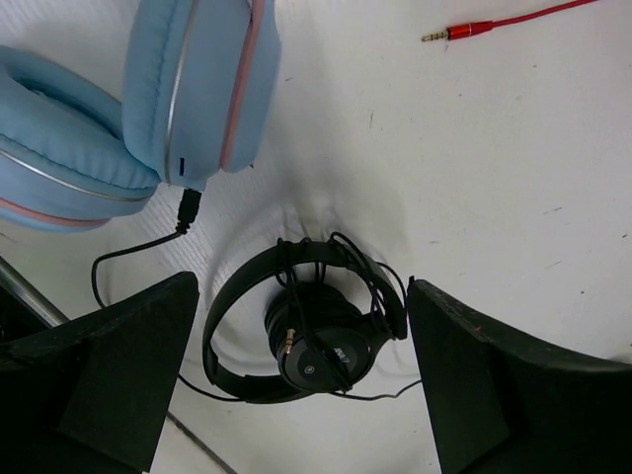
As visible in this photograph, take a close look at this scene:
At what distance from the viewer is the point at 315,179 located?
253 millimetres

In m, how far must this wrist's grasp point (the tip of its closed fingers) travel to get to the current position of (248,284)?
0.093

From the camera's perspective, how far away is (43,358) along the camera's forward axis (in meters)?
0.070

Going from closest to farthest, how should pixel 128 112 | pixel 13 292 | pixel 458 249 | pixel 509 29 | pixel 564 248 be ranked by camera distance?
pixel 128 112, pixel 509 29, pixel 13 292, pixel 458 249, pixel 564 248

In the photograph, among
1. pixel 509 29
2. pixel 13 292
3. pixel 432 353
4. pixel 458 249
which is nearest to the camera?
pixel 432 353

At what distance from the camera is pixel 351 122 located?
236 mm

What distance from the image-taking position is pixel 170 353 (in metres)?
0.126

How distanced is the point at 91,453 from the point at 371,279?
0.583 feet

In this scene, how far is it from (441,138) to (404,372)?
0.248 m

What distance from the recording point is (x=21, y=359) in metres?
0.069

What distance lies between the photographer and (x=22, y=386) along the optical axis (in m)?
0.063

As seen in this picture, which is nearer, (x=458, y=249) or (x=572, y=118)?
(x=572, y=118)

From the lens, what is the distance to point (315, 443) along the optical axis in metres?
0.442

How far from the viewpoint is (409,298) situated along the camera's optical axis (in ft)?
0.487

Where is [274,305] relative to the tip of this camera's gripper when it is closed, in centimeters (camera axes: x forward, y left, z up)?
(14.4, 2.6, -3.2)

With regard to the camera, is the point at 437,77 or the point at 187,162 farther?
the point at 437,77

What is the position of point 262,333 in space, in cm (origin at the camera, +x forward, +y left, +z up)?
(32.1, 4.5, -7.7)

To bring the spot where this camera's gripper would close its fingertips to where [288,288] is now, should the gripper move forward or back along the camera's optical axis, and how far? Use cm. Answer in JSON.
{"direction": "forward", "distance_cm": 8.1}

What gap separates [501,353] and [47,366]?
85 mm

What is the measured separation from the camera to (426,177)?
0.882 feet

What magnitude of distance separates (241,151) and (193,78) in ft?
0.116

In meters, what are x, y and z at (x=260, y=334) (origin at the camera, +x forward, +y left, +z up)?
(0.321, 0.046, -0.078)

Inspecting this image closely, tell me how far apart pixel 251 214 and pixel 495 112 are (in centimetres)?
17.3

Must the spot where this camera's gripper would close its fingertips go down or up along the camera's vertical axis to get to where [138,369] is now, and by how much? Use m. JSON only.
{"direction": "down", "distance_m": 0.018}

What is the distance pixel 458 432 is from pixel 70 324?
101 millimetres

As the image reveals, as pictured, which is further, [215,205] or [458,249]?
[458,249]

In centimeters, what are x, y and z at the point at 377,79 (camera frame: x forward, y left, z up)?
(22.5, -3.6, 9.4)
